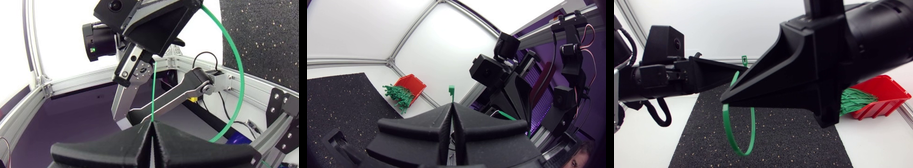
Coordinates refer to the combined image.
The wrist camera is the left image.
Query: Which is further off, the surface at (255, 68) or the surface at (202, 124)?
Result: the surface at (202, 124)
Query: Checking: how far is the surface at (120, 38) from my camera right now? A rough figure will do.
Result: roughly 22 centimeters
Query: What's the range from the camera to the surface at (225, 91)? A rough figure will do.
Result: roughly 50 centimeters
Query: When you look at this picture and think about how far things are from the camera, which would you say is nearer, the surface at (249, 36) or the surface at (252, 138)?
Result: the surface at (249, 36)
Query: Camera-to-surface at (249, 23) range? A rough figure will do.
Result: roughly 31 centimeters
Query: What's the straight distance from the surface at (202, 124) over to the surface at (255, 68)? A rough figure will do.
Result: roughly 155 centimeters
